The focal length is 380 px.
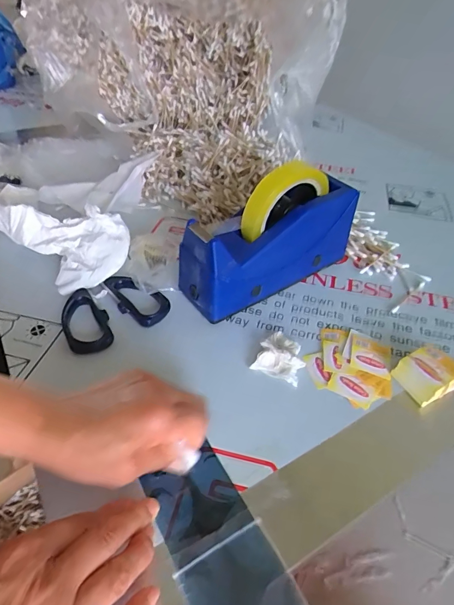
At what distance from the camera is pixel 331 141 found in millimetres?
871

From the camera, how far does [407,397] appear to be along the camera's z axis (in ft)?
1.14

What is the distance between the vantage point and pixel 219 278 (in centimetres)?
36.5

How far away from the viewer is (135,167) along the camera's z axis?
22.33 inches

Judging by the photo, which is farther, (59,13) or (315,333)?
(59,13)

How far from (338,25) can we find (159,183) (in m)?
0.40

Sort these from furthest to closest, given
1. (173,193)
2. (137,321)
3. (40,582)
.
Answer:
(173,193) > (137,321) > (40,582)

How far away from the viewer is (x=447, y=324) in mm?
420

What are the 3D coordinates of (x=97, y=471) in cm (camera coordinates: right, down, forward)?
(-8.4, 10.9, 24.7)

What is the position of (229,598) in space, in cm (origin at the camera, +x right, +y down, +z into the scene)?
(0.2, 18.5, 24.0)

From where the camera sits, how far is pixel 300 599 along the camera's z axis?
243mm

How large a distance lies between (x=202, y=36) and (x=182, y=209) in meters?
0.36

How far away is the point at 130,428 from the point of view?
0.808 ft

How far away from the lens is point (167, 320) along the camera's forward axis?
408 millimetres

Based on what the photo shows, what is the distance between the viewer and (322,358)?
37.6cm

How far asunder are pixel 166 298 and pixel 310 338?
160mm

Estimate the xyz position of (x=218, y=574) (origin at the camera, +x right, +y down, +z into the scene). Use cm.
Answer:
(-0.5, 17.6, 24.8)

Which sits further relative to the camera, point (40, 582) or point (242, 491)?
point (242, 491)

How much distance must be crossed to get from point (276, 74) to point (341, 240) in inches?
11.69

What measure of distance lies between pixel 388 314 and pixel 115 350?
0.29 meters

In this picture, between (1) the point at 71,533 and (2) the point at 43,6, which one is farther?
(2) the point at 43,6

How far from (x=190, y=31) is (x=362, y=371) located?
0.67 m

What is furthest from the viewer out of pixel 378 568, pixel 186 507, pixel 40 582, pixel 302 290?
pixel 378 568
